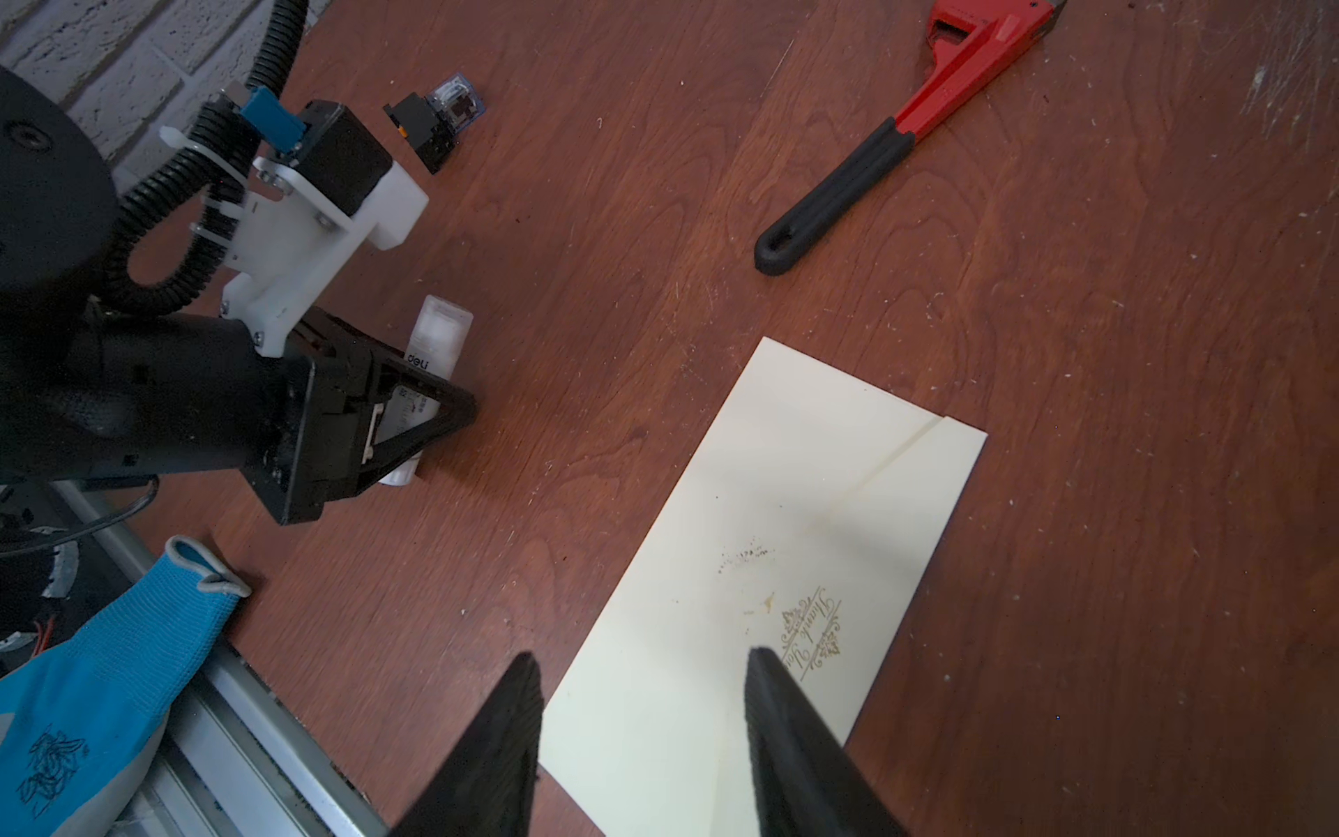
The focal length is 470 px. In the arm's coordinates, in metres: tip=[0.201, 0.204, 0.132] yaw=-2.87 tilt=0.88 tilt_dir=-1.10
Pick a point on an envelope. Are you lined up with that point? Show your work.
Envelope: pixel (761, 508)
Where the gripper would land if it went straight down: (703, 642)
Gap right in the image ≈ 0.030 m
Gap up in the image ≈ 0.055 m
Image right, in the arm's axes = (cos(yaw), sin(yaw)) = (cos(-2.87), sin(-2.87)) = (-0.963, -0.268)
Image up, in the arm's axes = (-sin(yaw), cos(yaw)) = (0.268, -0.963)
Move = gap right · image right + gap up · image up = 0.030 · (-0.963, -0.268) + 0.055 · (0.268, -0.963) = (-0.014, -0.061) m
New position = tip + move = (0.201, 0.204) + (-0.014, -0.061) = (0.187, 0.143) m
Distance to move = √((-0.014)² + (-0.061)²) = 0.063 m
Lined up (within 0.02 m)? 0.063 ≥ 0.02, so no
